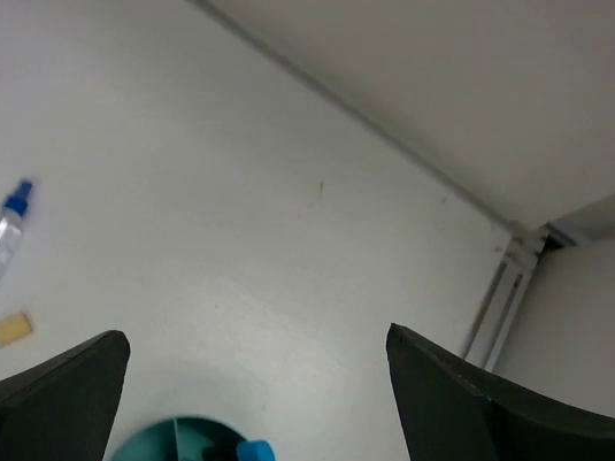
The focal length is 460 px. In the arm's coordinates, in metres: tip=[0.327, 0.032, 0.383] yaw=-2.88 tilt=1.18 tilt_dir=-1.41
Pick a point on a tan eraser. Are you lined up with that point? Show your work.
Tan eraser: at (15, 327)
Going straight down, the gripper lands at: (188, 394)
Offset right in the picture: about -0.175 m
Offset up in the picture: about 0.062 m
Picture right, in the arm's axes = (cos(yaw), sin(yaw)) = (cos(-2.88), sin(-2.88)) = (-0.966, -0.259)
Picture up, in the arm's axes = (-sin(yaw), cos(yaw)) = (0.259, -0.966)
Move = offset right * picture right + offset up * picture up = -0.175 * (-0.966, -0.259) + 0.062 * (0.259, -0.966) = (0.185, -0.015) m
Target = tip + move = (0.327, 0.032) + (0.185, -0.015) = (0.512, 0.017) m
Length of the move = sqrt(0.185^2 + (-0.015)^2) = 0.186 m
Lined up (within 0.02 m)? 0.186 >= 0.02, so no
